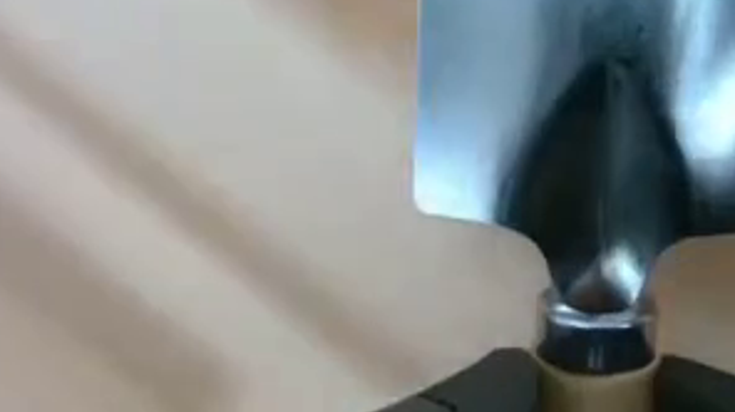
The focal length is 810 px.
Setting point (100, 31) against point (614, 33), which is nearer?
point (614, 33)

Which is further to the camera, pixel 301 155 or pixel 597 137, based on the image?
pixel 301 155

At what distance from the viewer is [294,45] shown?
5.37 inches

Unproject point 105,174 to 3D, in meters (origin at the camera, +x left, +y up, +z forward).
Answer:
(0.045, 0.005, 0.154)

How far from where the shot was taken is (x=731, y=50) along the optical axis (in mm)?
85

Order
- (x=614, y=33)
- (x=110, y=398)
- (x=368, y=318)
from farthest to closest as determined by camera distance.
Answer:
(x=110, y=398), (x=368, y=318), (x=614, y=33)

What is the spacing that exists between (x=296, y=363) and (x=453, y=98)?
6.6 cm

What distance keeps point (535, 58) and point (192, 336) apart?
88mm

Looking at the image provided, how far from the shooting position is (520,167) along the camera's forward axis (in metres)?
0.094

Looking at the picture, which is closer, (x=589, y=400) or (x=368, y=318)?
(x=589, y=400)

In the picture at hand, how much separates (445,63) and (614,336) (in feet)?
0.125

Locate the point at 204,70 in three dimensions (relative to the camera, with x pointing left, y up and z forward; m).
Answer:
(0.026, 0.022, 0.143)

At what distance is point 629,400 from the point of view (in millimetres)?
91

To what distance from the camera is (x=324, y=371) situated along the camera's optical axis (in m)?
0.143

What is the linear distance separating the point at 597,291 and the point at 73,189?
0.103 meters

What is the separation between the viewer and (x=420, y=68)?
100 mm

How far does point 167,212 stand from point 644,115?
0.090m

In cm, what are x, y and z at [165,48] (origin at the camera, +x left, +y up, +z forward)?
(3.3, 2.6, 14.5)

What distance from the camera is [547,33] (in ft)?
0.299

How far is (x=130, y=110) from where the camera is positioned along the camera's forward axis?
14.9 centimetres

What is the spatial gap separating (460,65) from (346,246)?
49 mm

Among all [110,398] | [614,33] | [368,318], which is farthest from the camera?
[110,398]

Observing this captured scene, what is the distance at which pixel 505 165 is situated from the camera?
9.5 centimetres
